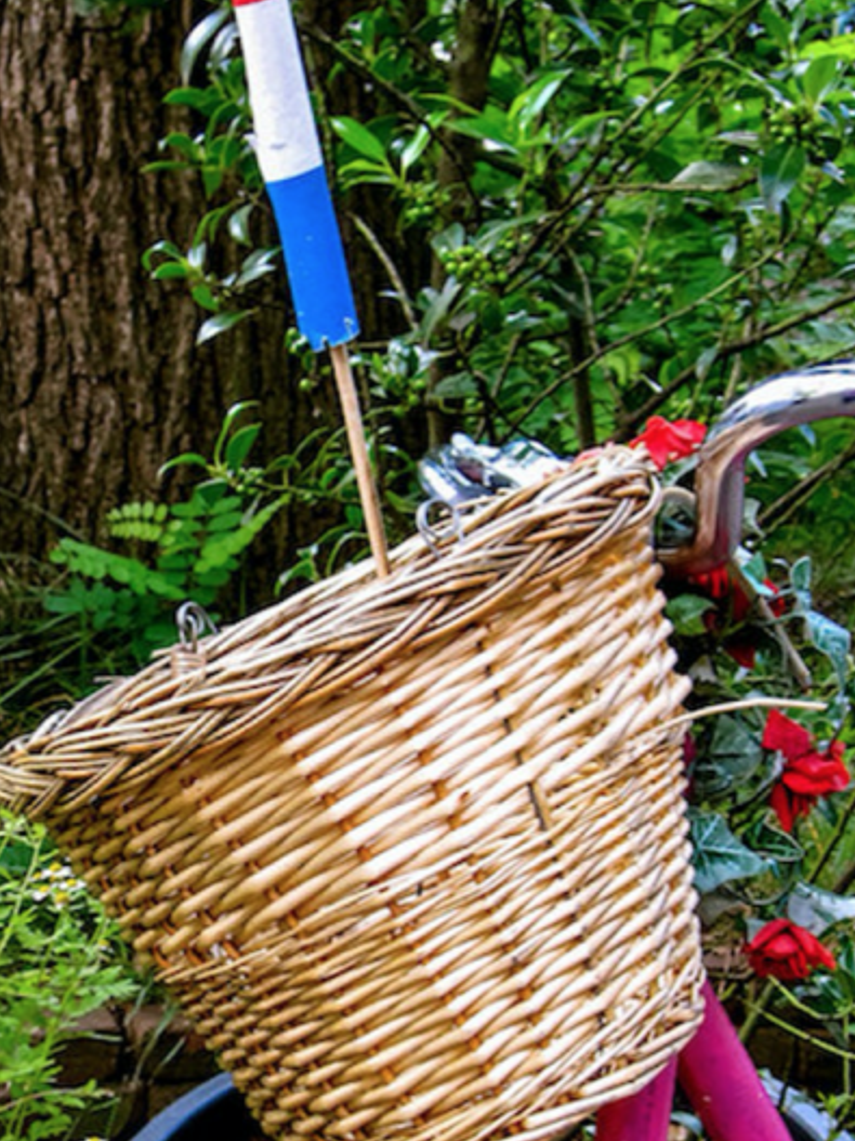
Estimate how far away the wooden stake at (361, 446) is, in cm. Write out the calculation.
Edge pixels: (337, 344), (386, 574)
Real span: about 13.7 cm
Span in the image = sqrt((386 - 337)^2 + (574 - 344)^2) = 235 px
Focal length: about 2150 px
Distance = focal length * real span / span in the image = 2150 * 13.7 / 235 = 125.3 cm
